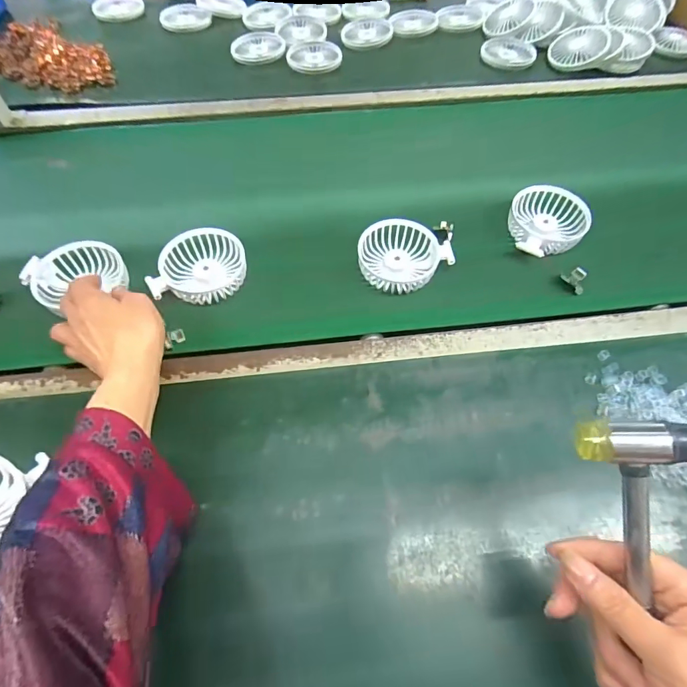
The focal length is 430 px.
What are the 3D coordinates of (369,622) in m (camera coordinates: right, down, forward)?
(0.020, 0.210, 0.322)

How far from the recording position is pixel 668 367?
0.418 metres

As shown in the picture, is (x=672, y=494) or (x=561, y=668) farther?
(x=672, y=494)

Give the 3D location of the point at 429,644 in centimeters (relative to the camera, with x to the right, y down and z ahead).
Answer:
(6.3, 22.1, 31.5)

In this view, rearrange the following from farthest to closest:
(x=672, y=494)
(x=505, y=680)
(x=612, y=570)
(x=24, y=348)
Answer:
(x=24, y=348), (x=672, y=494), (x=505, y=680), (x=612, y=570)

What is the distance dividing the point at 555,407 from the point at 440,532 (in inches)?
6.20

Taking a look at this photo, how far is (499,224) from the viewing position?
50.9 cm

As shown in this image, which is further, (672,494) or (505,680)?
(672,494)

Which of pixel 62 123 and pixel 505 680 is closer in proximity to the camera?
pixel 505 680

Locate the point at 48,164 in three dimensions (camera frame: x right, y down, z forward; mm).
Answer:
(-393, -239, 572)

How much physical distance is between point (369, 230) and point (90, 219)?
16.16 inches

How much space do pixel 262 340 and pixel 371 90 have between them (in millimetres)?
445

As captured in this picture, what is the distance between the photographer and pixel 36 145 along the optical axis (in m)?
0.561

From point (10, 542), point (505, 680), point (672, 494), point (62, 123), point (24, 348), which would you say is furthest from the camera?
point (62, 123)

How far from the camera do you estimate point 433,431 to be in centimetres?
38.9

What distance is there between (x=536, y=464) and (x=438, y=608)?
145 mm

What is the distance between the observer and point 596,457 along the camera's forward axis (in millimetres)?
246

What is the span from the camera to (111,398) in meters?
0.306

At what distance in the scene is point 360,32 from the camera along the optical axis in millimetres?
721

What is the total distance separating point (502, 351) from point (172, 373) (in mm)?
325

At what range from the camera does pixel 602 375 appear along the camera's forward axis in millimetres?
415

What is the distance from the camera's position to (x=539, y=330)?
447mm

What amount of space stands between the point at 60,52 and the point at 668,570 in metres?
0.955
